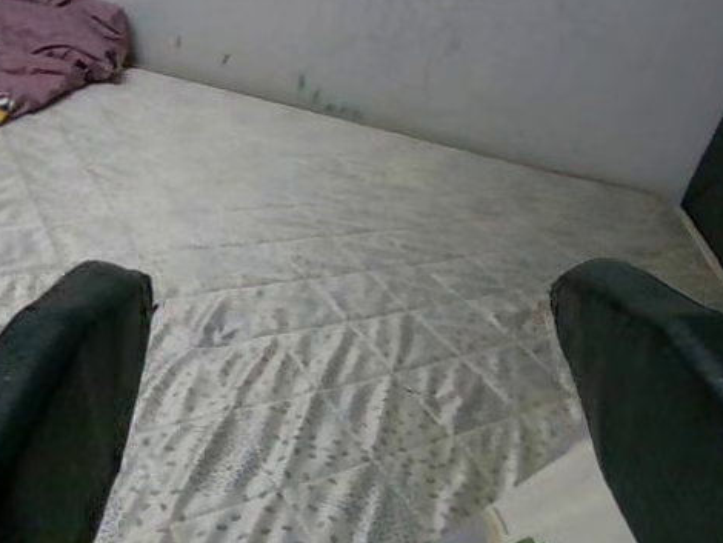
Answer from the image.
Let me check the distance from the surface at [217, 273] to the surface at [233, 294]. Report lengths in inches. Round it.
Estimated: 2 inches.
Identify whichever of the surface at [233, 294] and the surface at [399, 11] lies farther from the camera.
The surface at [399, 11], I'd say.
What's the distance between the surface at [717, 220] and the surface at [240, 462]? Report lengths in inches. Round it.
Around 37 inches, point to point.
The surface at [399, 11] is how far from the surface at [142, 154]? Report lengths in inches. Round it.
Roughly 23 inches in a straight line.
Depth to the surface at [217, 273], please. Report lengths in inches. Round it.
Looks like 30 inches.
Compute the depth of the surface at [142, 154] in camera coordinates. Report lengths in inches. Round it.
40 inches, roughly.
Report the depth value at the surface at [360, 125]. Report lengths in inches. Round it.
53 inches from the camera.
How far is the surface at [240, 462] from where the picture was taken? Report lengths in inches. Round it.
About 21 inches from the camera.
